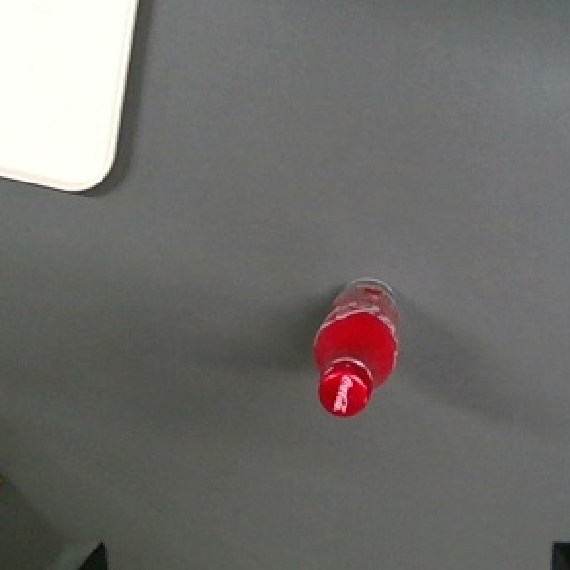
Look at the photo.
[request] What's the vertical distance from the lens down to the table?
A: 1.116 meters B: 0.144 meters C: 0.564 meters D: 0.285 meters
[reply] C: 0.564 meters
